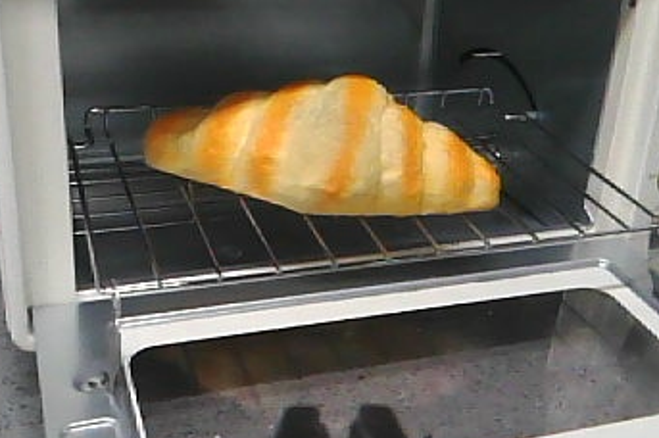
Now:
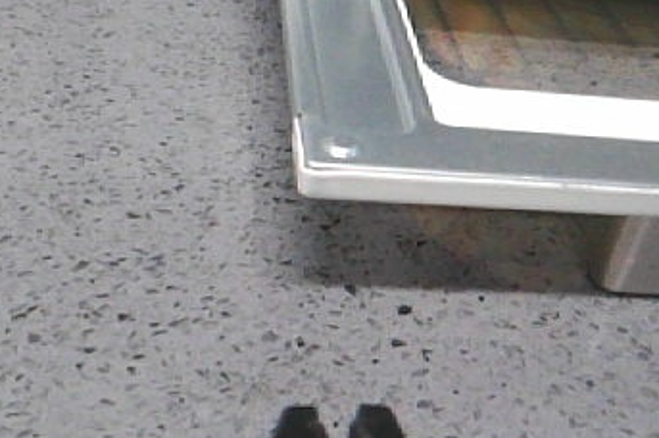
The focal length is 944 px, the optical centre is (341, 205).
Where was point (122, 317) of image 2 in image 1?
out of view
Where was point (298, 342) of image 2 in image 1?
out of view
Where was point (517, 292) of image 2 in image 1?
out of view
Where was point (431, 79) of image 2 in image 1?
out of view
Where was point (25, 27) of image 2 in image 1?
out of view
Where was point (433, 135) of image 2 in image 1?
out of view
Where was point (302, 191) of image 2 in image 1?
out of view
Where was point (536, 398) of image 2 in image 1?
out of view
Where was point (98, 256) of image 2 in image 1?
out of view
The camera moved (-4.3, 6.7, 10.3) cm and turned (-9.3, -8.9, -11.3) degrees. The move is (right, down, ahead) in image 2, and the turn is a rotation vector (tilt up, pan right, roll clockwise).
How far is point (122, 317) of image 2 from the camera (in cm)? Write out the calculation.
In image 1: out of view, so can't triangulate
Depth ≈ 19.4 cm
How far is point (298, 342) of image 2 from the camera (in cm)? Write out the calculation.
In image 1: out of view, so can't triangulate
Depth ≈ 19.4 cm
